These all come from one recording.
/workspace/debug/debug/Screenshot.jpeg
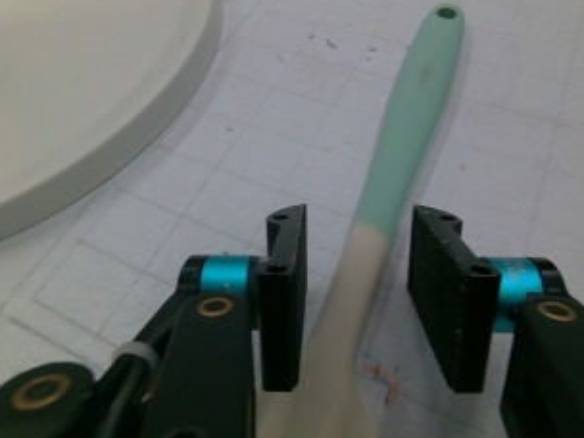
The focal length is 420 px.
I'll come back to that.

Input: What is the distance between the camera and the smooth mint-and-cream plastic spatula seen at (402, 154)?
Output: Roughly 12.8cm.
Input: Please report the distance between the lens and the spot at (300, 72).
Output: About 15.8cm.
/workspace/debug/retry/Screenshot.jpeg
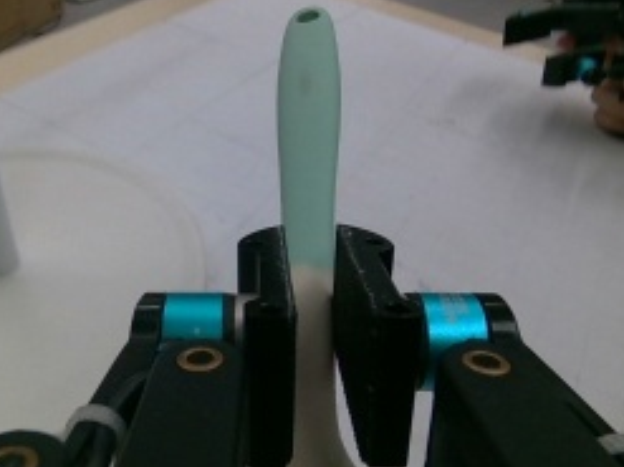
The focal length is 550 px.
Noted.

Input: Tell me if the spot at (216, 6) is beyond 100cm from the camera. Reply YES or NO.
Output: NO
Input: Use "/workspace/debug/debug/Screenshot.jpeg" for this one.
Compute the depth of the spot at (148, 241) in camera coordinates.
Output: Around 12.7cm.
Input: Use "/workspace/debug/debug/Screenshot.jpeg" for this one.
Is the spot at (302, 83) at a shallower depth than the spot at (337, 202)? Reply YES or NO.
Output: NO
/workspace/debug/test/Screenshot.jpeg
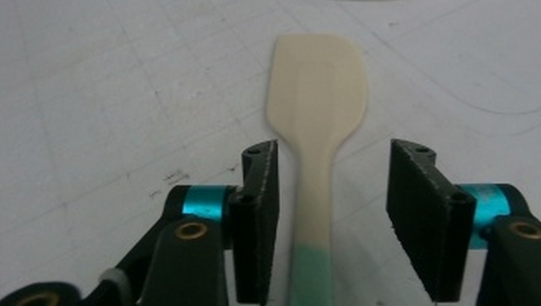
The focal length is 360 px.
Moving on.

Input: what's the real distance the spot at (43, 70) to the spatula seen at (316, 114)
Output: About 13.5cm apart.
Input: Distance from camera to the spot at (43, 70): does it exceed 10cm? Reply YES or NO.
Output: YES
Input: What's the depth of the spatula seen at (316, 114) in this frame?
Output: 14.6cm or so.
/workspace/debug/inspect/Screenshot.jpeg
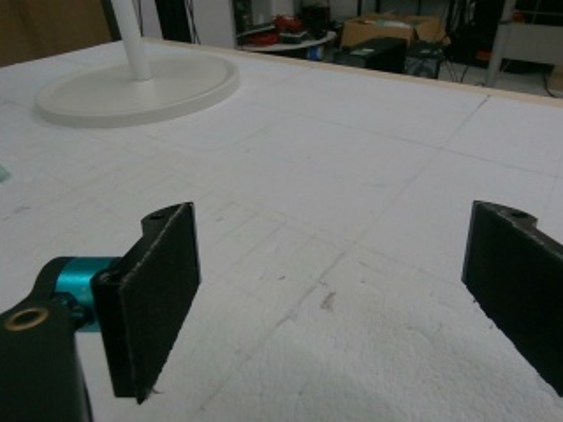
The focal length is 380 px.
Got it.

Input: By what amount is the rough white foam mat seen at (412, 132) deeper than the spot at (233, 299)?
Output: That's about 12.8cm.
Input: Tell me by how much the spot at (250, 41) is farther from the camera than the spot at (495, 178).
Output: It's 177.8cm farther away.
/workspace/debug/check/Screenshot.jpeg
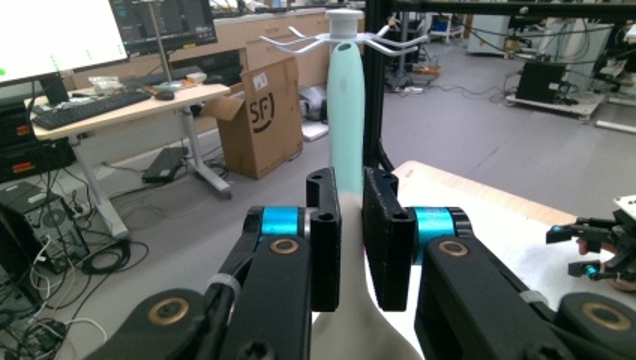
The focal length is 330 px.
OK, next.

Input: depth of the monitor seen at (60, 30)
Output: 136.5cm.
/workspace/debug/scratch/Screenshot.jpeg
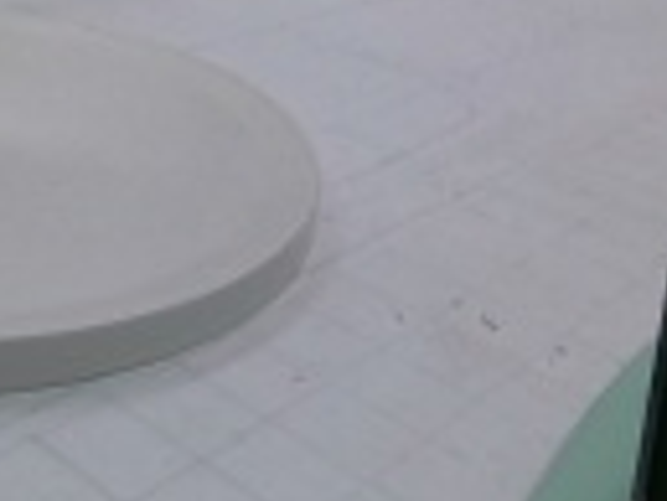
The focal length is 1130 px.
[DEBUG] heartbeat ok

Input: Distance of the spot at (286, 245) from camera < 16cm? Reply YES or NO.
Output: NO
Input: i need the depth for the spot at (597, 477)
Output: Approximately 22.5cm.
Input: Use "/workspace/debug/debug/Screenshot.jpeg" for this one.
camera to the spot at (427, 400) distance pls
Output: 9.6cm.
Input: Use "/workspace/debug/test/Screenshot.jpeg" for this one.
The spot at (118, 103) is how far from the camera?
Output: Depth: 16.3cm.
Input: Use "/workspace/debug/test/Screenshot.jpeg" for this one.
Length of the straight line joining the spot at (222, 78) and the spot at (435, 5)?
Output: Looks like 11.6cm.
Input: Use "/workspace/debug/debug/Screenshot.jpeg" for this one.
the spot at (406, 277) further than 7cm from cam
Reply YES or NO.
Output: YES
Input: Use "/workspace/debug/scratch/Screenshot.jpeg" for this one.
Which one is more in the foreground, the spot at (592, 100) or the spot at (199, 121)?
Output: The spot at (199, 121) sits closer.
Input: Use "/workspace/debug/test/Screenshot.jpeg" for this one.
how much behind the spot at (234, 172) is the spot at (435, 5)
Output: The gap is 4.5cm.
